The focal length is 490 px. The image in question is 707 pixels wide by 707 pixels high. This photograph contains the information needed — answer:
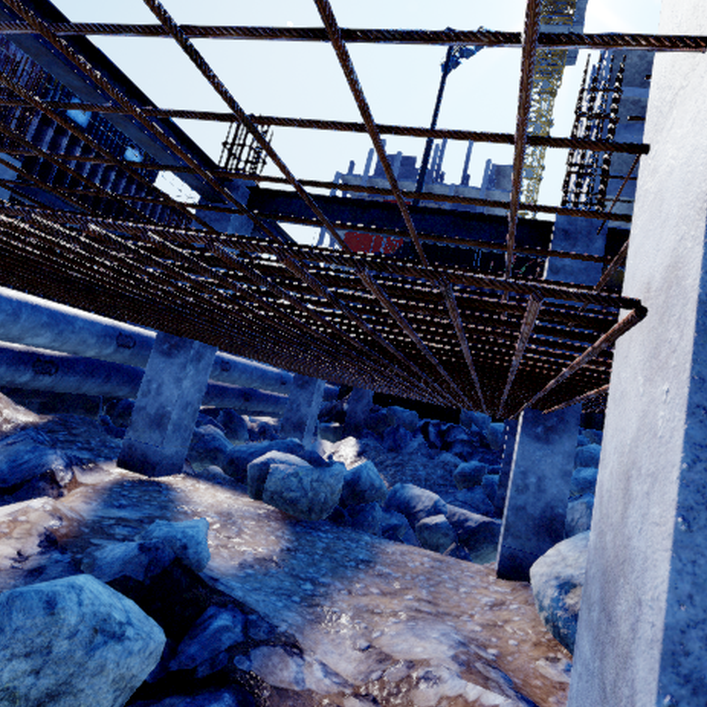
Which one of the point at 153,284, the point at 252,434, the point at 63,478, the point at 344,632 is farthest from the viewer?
the point at 252,434

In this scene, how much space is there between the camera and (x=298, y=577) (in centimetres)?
421

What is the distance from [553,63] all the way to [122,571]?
62509 millimetres

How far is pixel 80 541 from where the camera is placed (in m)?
3.95

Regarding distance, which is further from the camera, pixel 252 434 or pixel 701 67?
pixel 252 434

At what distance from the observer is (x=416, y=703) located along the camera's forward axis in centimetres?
282

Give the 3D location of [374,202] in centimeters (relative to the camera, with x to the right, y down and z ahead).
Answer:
(31, -211, 658)

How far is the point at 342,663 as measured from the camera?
3183mm

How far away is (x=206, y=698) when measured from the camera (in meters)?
2.65

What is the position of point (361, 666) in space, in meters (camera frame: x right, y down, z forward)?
(0.06, 1.89, 3.17)

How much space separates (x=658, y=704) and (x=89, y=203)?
18.6 m

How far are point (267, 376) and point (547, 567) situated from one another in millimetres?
10468

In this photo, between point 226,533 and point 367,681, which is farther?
point 226,533

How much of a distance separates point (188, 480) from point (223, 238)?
20.3ft

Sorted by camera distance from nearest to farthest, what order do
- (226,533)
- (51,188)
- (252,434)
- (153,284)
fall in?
(153,284)
(51,188)
(226,533)
(252,434)

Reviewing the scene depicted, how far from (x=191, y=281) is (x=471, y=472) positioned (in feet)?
34.9

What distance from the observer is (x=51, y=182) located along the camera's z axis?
583 inches

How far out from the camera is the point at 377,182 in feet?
214

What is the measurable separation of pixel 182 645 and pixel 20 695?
1.24 meters

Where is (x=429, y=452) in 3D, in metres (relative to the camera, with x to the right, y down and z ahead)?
(2.30, 2.86, 14.65)

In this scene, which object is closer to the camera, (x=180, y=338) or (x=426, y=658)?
(x=426, y=658)

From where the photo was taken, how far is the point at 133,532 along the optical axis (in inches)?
175

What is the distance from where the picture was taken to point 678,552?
75cm
